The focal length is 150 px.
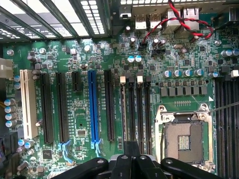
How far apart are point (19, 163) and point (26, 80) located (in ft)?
0.371

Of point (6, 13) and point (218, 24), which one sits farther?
point (218, 24)

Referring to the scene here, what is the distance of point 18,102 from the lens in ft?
0.622

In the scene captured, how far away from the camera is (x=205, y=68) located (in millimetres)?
192

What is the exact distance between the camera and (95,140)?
18.4 cm

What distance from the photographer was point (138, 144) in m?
0.193

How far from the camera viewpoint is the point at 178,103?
192 mm

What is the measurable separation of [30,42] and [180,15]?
7.37 inches

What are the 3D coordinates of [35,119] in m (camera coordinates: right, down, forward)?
(-0.108, 0.037, 0.187)

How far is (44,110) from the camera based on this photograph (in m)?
0.187

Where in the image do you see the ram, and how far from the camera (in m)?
(124, 112), 0.192 m

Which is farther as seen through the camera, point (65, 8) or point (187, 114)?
point (187, 114)

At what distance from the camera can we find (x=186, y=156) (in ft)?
0.634

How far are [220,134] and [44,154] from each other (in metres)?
0.233

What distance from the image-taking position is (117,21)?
183 millimetres

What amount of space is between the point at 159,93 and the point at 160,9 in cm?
9.8

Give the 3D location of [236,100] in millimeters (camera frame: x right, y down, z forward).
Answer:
(153, 12, 190)
